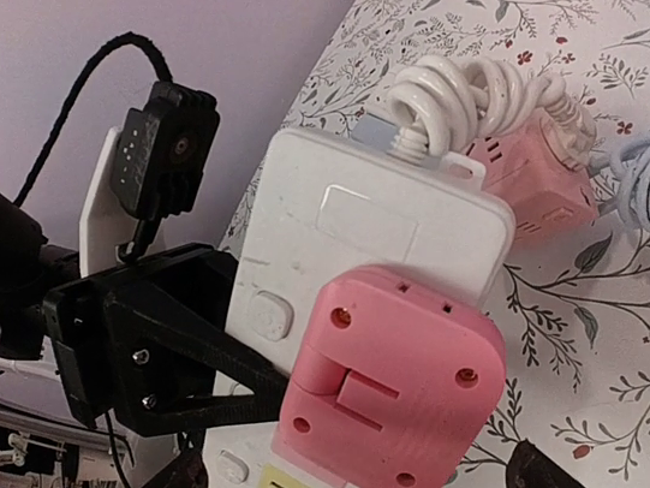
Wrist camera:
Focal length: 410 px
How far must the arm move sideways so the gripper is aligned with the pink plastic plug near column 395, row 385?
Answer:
Maybe 1.0 centimeters to the right.
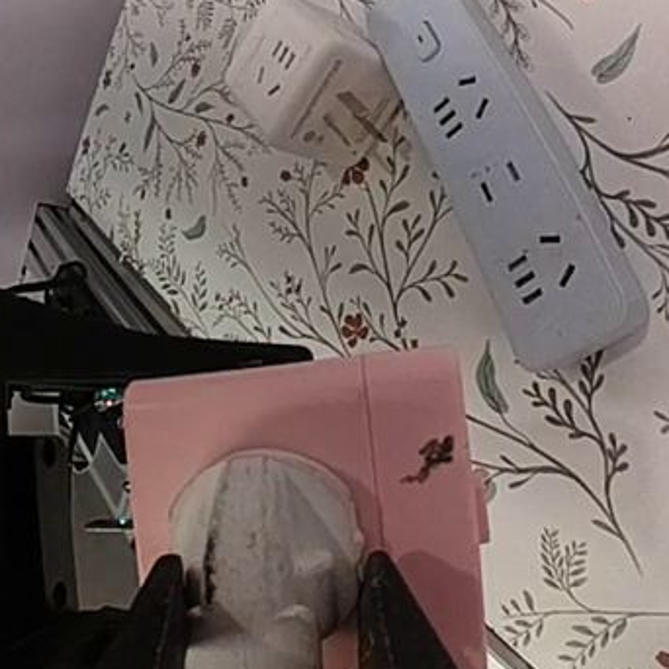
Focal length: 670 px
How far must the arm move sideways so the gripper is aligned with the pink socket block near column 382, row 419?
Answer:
Maybe 1.8 centimeters to the right.
